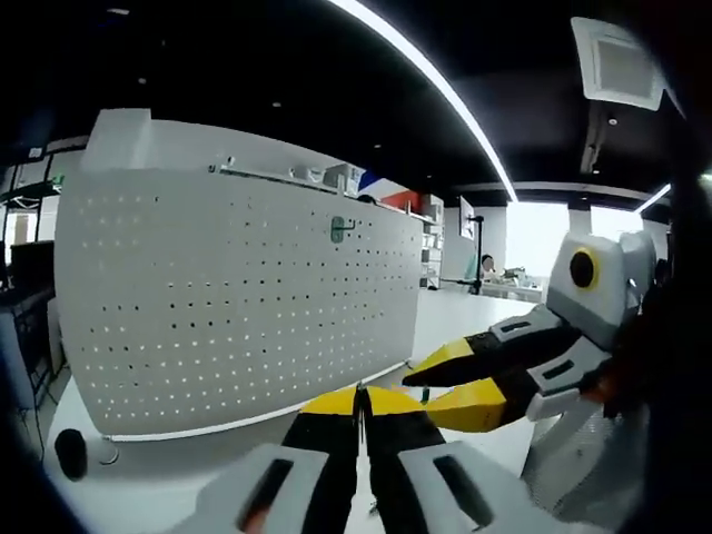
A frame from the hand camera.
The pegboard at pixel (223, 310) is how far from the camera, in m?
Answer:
Its depth is about 0.27 meters.
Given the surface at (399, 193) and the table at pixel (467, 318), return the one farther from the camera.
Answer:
The surface at (399, 193), I'd say.
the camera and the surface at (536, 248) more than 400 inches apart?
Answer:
nope
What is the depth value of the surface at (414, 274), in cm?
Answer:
I'd say 56 centimeters.
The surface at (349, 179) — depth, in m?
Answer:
About 2.97 meters.
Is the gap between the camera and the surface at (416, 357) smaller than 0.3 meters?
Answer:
nope
